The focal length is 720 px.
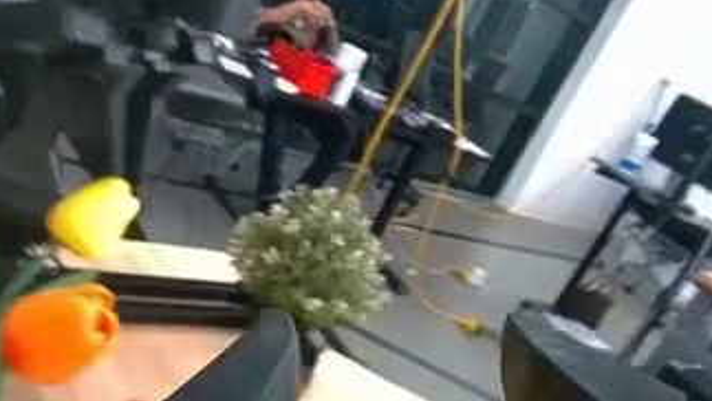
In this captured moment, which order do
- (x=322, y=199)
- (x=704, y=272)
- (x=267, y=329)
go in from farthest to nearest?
(x=704, y=272)
(x=322, y=199)
(x=267, y=329)

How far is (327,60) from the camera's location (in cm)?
276.7

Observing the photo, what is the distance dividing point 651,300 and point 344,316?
10.728ft

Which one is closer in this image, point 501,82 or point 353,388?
point 353,388

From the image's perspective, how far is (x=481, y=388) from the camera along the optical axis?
2.94 m

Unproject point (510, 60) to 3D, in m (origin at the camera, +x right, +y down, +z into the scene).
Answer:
(1.062, -0.962, 4.946)

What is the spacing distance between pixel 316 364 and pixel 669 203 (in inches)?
122.38

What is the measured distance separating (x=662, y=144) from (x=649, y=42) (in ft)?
5.46

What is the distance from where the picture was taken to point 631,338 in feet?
11.66

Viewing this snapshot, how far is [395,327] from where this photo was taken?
310.2cm

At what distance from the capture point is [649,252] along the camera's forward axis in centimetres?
361.1

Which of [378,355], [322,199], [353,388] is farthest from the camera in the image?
[378,355]

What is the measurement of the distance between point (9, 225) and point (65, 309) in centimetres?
43.7

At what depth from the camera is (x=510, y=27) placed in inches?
188.96

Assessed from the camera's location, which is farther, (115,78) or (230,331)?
(230,331)

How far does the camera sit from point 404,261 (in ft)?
12.57

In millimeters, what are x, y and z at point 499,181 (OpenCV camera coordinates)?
(1090, -141, 5454)

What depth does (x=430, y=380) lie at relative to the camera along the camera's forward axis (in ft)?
9.23

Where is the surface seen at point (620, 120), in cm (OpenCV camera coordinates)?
(185.8, -56.4, 504.4)

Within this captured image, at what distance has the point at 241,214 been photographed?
3.38 metres

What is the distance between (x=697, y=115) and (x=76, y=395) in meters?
3.25

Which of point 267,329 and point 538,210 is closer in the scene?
point 267,329

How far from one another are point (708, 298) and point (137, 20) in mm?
3362
